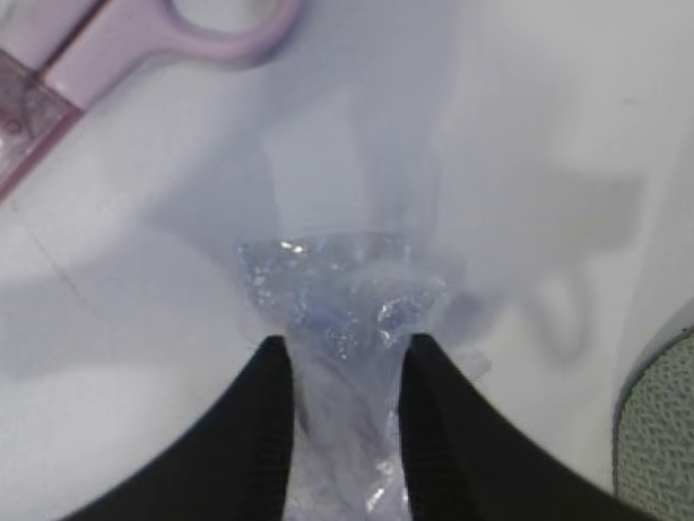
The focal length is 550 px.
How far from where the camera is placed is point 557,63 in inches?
5.39

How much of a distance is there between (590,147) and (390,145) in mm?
59

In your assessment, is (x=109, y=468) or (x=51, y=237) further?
(x=109, y=468)

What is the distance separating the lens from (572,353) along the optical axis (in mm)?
174

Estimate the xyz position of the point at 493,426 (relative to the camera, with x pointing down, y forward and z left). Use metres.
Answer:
(0.024, 0.083, -0.022)

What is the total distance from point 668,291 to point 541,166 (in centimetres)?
6.9

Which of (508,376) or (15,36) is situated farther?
(508,376)

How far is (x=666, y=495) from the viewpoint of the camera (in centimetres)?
17.2

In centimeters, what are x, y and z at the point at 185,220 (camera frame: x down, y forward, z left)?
(-0.9, 12.1, 3.5)

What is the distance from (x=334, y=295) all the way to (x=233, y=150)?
0.041 m

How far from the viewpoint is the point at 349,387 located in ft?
0.451

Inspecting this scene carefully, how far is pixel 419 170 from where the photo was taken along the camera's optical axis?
135mm

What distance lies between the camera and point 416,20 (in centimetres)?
12.1

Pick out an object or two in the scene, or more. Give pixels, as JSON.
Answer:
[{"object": "clear plastic sheet", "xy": [340, 296]}]

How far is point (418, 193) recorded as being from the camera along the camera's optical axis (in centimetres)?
13.7

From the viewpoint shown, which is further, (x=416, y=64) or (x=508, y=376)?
(x=508, y=376)

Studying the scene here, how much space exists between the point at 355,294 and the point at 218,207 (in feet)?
0.125

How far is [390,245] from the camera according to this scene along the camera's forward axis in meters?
0.139
